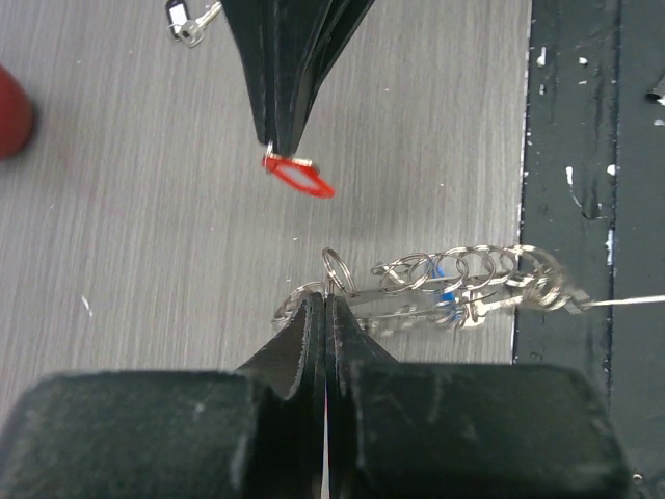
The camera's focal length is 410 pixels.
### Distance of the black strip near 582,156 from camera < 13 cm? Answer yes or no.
No

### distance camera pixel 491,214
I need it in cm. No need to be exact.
I'd say 30 cm.

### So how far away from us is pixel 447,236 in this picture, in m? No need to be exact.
The depth is 0.31 m.

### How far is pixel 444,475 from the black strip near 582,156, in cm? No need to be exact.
They're about 33 cm apart.

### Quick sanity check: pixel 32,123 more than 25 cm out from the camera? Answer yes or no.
Yes

